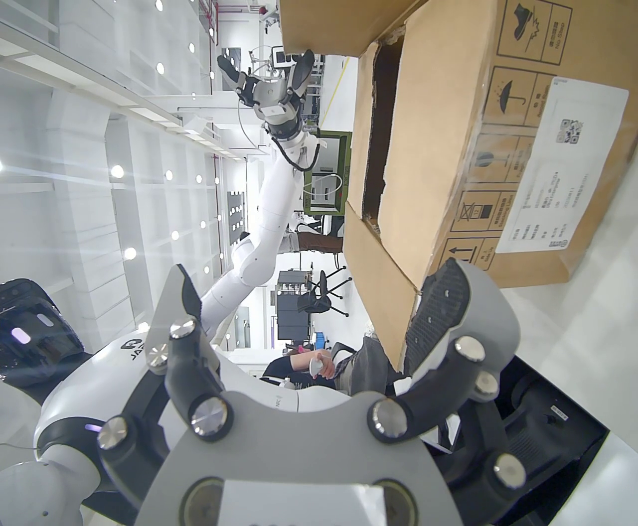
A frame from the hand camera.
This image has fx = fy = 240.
point <99, 197> z-depth: 4081 millimeters
point <79, 375> observed depth: 382 millimeters
point <382, 495> camera depth: 45 millimeters
est. distance point <439, 336> to point <79, 375>: 561 millimeters
point <263, 101> camera range: 391 millimeters
